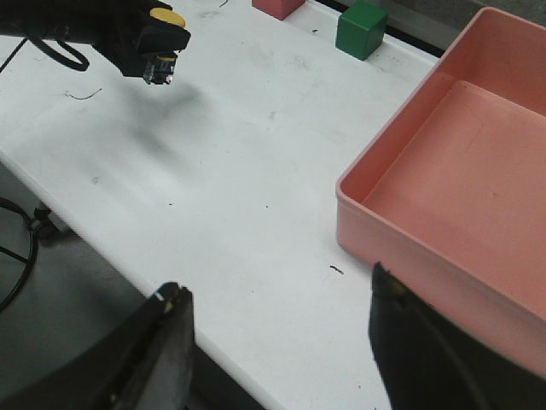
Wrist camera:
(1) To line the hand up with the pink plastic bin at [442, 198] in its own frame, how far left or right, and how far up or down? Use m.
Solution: right 0.180, down 0.093
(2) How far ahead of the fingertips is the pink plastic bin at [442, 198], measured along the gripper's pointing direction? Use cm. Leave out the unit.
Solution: 33.0
